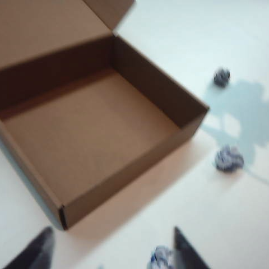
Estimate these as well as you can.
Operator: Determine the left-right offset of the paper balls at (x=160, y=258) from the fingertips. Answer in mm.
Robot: About 31 millimetres right, I think.
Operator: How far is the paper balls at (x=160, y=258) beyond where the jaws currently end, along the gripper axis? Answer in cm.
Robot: Something like 9.7 centimetres.
